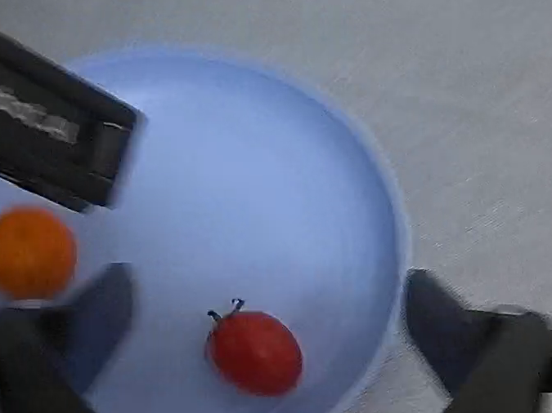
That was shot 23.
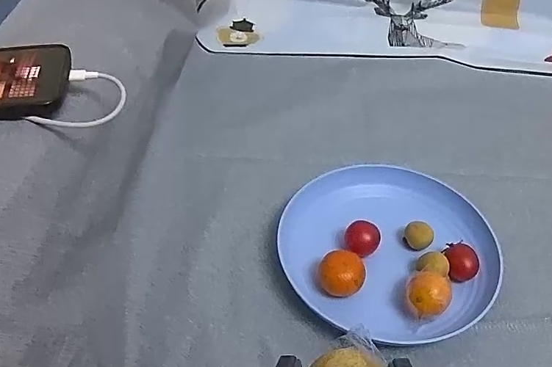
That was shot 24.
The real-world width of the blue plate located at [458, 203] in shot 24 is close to eight inches.
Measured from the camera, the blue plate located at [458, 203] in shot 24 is twenty inches away.
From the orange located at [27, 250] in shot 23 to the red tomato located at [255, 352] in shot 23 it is four inches.
